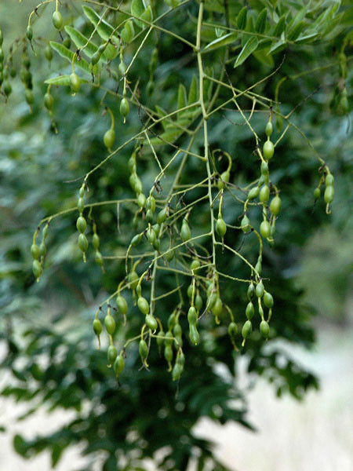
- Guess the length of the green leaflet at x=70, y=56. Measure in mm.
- 39 millimeters
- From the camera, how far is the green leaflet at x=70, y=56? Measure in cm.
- 61.7 centimeters
